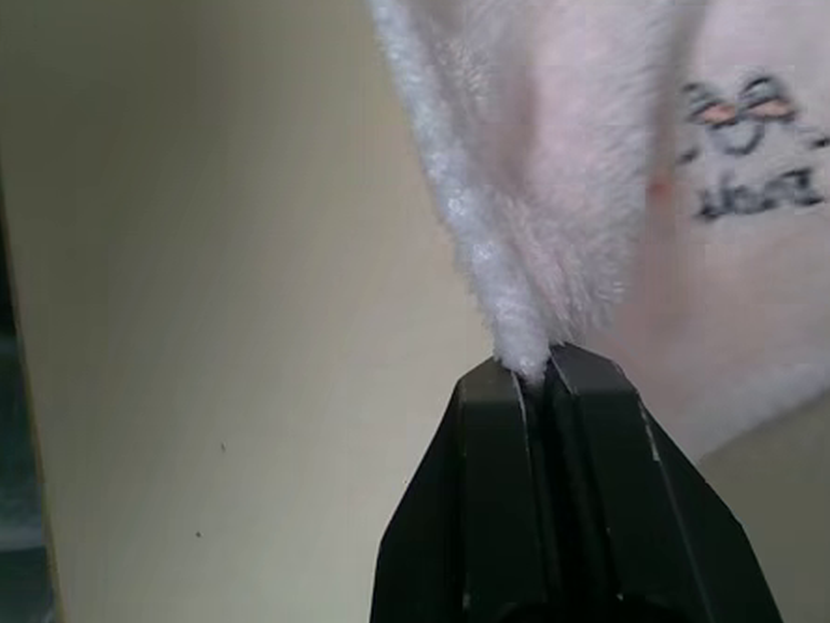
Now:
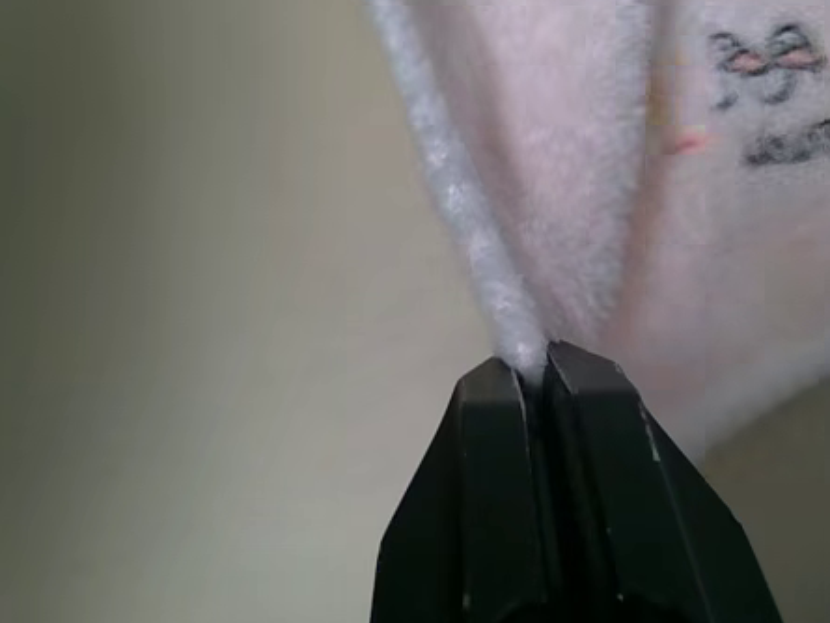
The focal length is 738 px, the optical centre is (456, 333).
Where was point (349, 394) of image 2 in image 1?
[432, 394]
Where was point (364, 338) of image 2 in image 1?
[447, 341]
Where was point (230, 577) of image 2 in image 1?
[317, 566]
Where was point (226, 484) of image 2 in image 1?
[313, 477]
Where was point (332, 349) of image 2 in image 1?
[416, 351]
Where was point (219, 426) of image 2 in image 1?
[306, 421]
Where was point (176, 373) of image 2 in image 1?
[264, 370]
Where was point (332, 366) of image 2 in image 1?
[416, 367]
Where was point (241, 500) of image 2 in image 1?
[327, 493]
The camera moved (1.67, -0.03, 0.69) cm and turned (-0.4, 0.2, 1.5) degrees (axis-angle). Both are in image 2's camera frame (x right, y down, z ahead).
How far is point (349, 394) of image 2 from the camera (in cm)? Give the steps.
Match in image 1: (432, 394)
Lens distortion: small
Corrected for the turn = (432, 394) rotated by (0.4, -0.2, -1.5) degrees = (431, 389)
Parallax in x = 431 - 349 = 82 px
Pixels from centre = 431 - 456 = -25 px
Depth = (focal length · move right - pixels from centre · move ahead) / parallax = (738 · 1.67 - (-25) · 0.69) / 82 = (1232.46 - (-17.25)) / 82 = 1249.71 / 82 = 15.2 cm
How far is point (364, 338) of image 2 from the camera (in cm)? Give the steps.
Match in image 1: (447, 341)
Lens distortion: small
Corrected for the turn = (447, 341) rotated by (0.4, -0.2, -1.5) degrees = (445, 336)
Parallax in x = 445 - 364 = 81 px
Pixels from centre = 445 - 456 = -11 px
Depth = (focal length · move right - pixels from centre · move ahead) / parallax = (738 · 1.67 - (-11) · 0.69) / 81 = (1232.46 - (-7.59)) / 81 = 1240.05 / 81 = 15.3 cm
